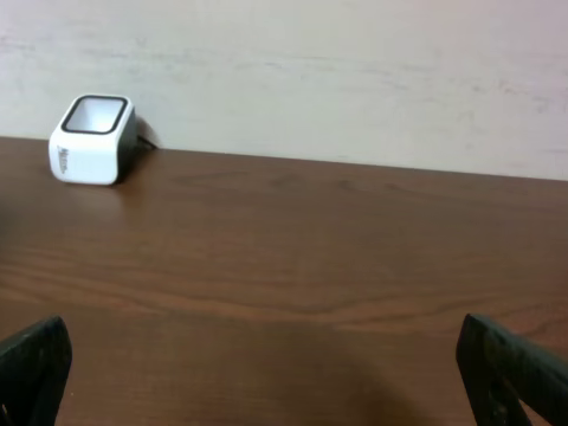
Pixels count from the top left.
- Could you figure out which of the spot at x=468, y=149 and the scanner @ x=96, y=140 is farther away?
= spot at x=468, y=149
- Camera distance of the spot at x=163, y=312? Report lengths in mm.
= 311
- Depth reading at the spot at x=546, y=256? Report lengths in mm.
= 440
